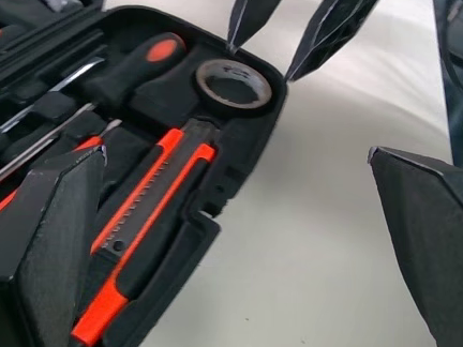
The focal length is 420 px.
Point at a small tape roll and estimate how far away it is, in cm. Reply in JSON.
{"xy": [211, 71], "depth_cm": 26.4}
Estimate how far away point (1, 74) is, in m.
0.223
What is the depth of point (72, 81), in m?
0.244
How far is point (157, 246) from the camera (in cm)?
17.8
